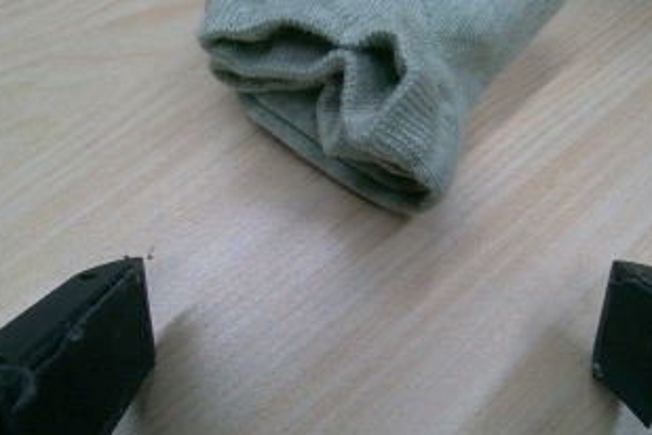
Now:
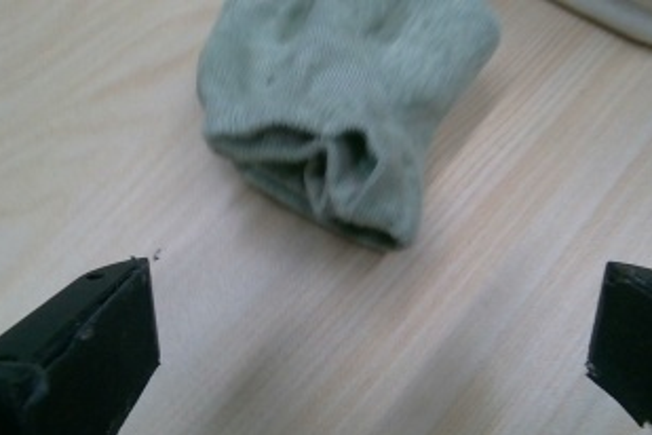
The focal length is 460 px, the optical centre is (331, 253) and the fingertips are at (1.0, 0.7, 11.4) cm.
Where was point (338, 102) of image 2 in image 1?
[365, 11]
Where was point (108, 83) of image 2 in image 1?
[121, 16]
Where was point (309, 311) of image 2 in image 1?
[303, 277]
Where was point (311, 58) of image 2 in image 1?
out of view
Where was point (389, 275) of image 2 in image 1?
[409, 246]
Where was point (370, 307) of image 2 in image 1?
[381, 281]
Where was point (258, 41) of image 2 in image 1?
out of view
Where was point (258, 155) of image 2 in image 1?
[262, 68]
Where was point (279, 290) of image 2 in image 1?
[271, 248]
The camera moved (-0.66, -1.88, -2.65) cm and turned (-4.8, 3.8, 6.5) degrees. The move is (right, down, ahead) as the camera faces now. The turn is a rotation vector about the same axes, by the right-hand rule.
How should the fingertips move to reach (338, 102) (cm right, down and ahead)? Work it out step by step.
Match in image 1: (365, 11)
Lens distortion: small
Corrected for the turn = (365, 11) rotated by (4.8, -3.8, -6.5) degrees = (304, -41)
Shift in y = -41 - 102 = -143 px
Pixels from centre = -41 - 253 = -294 px
Depth = (focal length * move down - pixels from centre * move ahead) / shift = (460 * (-1.88) - (-294) * (-2.65)) / (-143) = (-864.8 - 779.1) / (-143) = -1643.9 / (-143) = 11.5 cm
Right of the camera = (x - centre x) * depth / focal length = (338 - 331) * 11.5 / 460 = 0.2 cm
Down from the camera = (y - centre y) * depth / focal length = (102 - 253) * 11.5 / 460 = -3.8 cm
From the fingertips = (right, down, depth) - fingertips = (0.2, -3.8, 11.5) - (1.0, 0.7, 11.4) = (-0.8, -4.5, 0.1) cm
Between the fingers? no
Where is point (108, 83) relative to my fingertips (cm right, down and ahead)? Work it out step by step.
Match in image 1: (121, 16)
Lens distortion: small
Corrected for the turn = (121, 16) rotated by (4.8, -3.8, -6.5) degrees = (41, -15)
Shift in y = -15 - 83 = -98 px
Pixels from centre = -15 - 253 = -268 px
Depth = (focal length * move down - pixels from centre * move ahead) / shift = (460 * (-1.88) - (-268) * (-2.65)) / (-98) = (-864.8 - 710.2) / (-98) = -1575 / (-98) = 16.1 cm
Right of the camera = (x - centre x) * depth / focal length = (108 - 331) * 16.1 / 460 = -7.8 cm
Down from the camera = (y - centre y) * depth / focal length = (83 - 253) * 16.1 / 460 = -6.0 cm
From the fingertips = (right, down, depth) - fingertips = (-7.8, -6.0, 16.1) - (1.0, 0.7, 11.4) = (-8.8, -6.7, 4.7) cm
Between the fingers? no
